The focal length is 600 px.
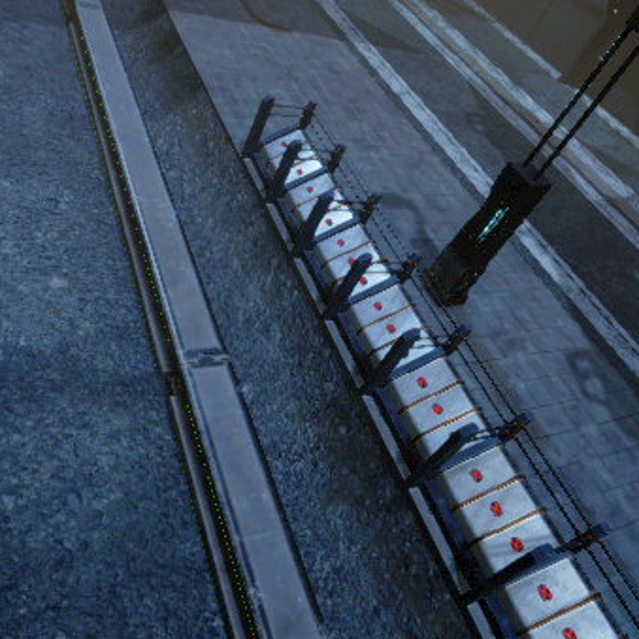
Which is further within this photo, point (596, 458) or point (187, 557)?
point (596, 458)

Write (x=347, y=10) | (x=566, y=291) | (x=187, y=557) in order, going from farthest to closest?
1. (x=347, y=10)
2. (x=566, y=291)
3. (x=187, y=557)

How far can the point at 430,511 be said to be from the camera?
7310 mm

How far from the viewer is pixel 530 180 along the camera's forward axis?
8.16 metres

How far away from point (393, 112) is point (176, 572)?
1086cm

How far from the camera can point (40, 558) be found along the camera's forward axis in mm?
6356

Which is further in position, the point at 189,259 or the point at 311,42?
the point at 311,42

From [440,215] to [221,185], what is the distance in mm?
4231

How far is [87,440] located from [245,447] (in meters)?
1.91

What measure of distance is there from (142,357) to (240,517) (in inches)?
106

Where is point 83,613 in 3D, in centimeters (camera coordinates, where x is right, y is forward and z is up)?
(-235, 626, -283)

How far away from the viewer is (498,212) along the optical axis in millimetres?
9082

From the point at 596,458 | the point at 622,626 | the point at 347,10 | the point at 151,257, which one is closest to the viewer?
the point at 622,626

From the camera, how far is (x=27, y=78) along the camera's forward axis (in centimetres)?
1108

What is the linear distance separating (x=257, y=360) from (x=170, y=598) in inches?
124

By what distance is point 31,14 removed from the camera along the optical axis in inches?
497

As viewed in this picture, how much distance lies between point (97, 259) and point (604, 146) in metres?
15.1

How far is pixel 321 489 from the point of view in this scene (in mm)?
7831

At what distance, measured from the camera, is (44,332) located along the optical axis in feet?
25.8

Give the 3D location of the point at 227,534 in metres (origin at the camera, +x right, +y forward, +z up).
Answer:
(-1.00, 6.67, -2.18)

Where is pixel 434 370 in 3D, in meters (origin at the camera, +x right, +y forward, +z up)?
(1.39, 7.88, -0.57)

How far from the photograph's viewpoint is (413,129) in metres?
13.7

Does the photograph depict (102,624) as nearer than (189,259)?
Yes
